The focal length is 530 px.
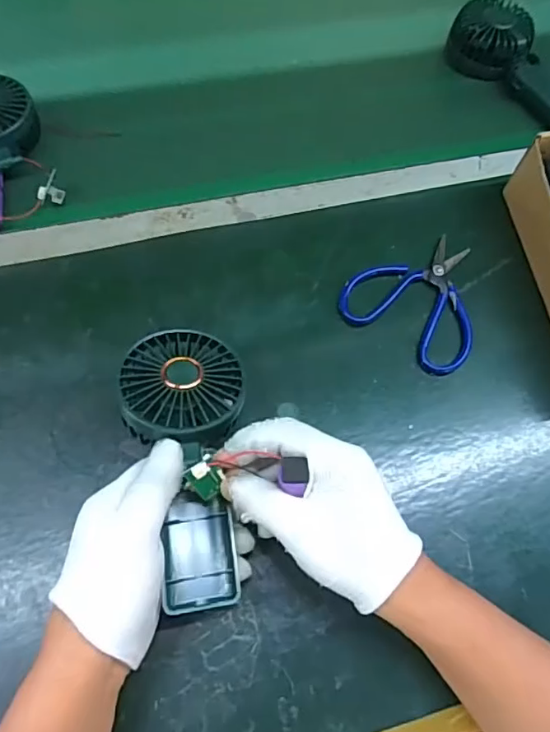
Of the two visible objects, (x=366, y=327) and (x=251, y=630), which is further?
(x=366, y=327)

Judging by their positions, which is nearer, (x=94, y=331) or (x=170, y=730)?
(x=170, y=730)

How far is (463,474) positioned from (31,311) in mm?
358

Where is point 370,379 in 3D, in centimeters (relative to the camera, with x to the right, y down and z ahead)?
(7.5, 1.0, 42.0)

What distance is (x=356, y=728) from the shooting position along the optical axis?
33.9 cm

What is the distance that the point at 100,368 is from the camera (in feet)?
1.378

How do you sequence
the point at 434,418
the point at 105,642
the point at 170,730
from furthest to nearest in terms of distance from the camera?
the point at 434,418 → the point at 170,730 → the point at 105,642

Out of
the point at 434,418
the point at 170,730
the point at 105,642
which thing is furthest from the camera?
the point at 434,418

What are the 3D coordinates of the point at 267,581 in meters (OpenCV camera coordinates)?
(-0.005, 0.145, 0.366)

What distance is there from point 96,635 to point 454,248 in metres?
0.390

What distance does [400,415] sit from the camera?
410mm

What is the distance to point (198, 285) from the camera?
443 millimetres

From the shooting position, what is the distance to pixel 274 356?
425 mm

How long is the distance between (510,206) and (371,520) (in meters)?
0.318

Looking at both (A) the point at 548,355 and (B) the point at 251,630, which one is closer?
(B) the point at 251,630

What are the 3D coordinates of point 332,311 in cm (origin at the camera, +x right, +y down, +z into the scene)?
(4.8, -4.6, 44.0)

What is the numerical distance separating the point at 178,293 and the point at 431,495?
9.97 inches

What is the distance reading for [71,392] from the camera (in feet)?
1.357

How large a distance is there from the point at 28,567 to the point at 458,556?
0.292m

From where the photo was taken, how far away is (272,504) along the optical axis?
0.317m

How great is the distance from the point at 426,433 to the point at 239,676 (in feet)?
0.684

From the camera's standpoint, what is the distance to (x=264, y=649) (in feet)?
1.156

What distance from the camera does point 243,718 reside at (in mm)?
340
